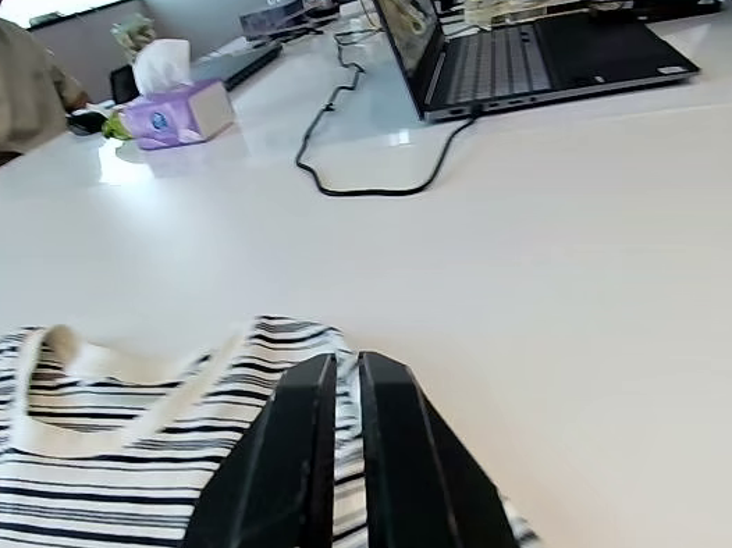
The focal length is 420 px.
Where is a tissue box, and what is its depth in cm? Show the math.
Position in the image: (185, 114)
Edges: (129, 131), (230, 103)
Span in pixels = sqrt((230 - 129)^2 + (131 - 103)^2) = 105 px
Physical span ≈ 14.9 cm
Depth = focal length * physical span / span in pixels = 420 * 14.9 / 105 = 59.6 cm
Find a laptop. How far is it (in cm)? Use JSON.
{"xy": [464, 75], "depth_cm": 53.6}
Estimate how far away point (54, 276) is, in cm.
40.8
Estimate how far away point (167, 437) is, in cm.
21.2
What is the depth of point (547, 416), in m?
0.184
